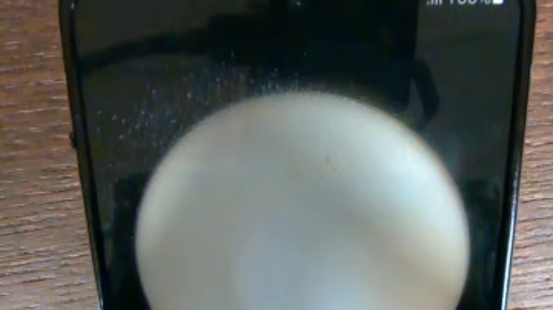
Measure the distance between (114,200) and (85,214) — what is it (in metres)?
0.017

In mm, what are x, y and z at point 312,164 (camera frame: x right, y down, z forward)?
(6, 2, 76)

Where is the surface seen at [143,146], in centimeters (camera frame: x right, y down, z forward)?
(-2.0, -0.1, 8.0)

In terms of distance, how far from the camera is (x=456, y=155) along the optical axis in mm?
77

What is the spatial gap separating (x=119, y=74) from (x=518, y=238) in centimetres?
7.5

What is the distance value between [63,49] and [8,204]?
3.4 centimetres

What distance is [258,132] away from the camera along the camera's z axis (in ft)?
0.253

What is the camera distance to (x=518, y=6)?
7.3 cm

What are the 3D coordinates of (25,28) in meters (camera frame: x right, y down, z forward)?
(-0.042, -0.021, 0.090)

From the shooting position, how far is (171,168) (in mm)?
79

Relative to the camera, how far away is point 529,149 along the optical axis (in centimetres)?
8.7

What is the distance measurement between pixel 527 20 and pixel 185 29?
52 mm

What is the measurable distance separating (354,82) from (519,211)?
4.2 centimetres

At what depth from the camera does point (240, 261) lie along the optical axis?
0.260 ft

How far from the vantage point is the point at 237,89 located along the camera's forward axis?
7.7cm

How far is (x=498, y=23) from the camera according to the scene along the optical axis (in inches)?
2.91

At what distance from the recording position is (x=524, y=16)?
7.4 cm
